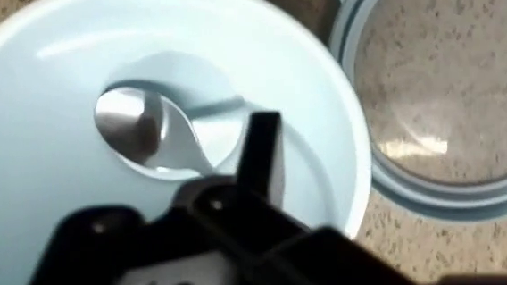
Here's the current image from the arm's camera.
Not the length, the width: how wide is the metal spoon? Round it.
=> 4 cm
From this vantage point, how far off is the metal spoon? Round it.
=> 34 cm
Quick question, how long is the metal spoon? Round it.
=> 6 cm
